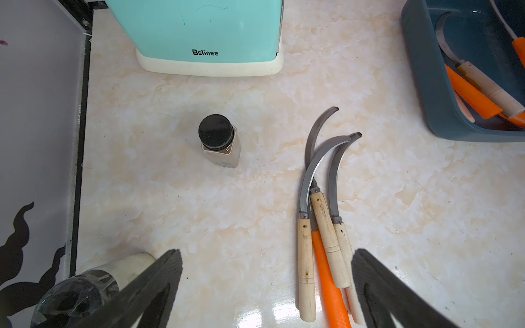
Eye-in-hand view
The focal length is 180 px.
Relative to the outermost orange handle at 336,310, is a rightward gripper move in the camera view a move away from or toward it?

Toward.

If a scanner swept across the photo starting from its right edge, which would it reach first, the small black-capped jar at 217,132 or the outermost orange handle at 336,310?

The outermost orange handle.

